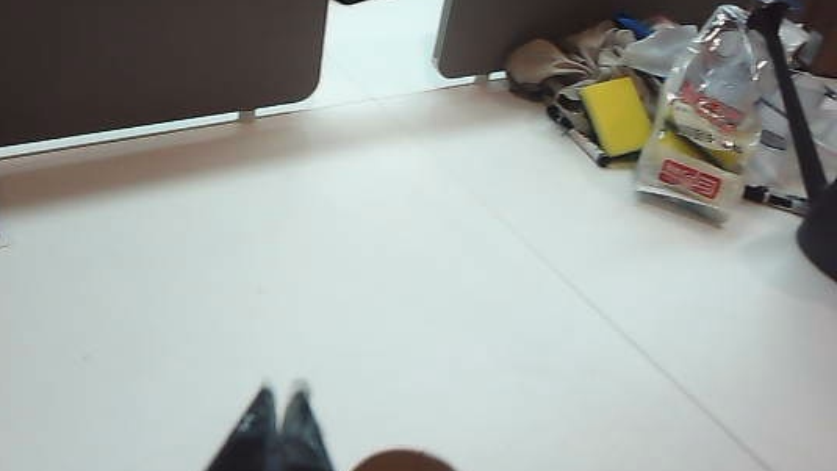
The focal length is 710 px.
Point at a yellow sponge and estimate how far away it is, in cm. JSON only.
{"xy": [612, 104], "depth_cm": 97.8}
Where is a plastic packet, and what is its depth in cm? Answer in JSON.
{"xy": [706, 124], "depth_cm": 89.2}
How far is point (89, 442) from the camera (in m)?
0.534
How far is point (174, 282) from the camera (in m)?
0.684
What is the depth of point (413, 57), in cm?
119.1
